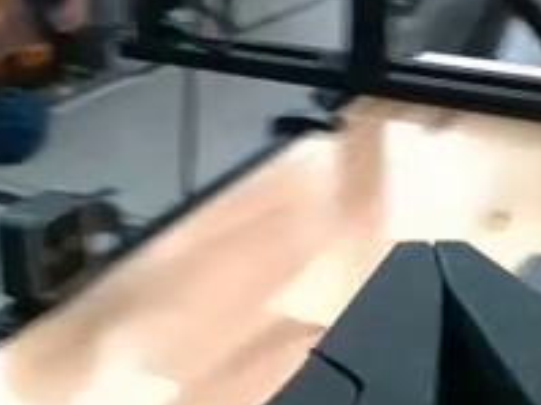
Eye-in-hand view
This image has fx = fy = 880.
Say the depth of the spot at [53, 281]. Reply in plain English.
The spot at [53, 281] lies at roughly 46.8 centimeters from the camera.
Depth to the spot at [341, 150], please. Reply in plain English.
The range from the camera to the spot at [341, 150] is 69.3 centimeters.
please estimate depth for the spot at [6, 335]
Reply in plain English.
From where the picture was taken, the spot at [6, 335] is about 45.3 centimeters away.
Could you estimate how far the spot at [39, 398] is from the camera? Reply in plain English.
In this image, the depth of the spot at [39, 398] is roughly 41.0 centimeters.
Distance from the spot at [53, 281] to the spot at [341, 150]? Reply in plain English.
As the crow flies, the spot at [341, 150] to the spot at [53, 281] is 29.2 centimeters.
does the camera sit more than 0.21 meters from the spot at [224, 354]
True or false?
true
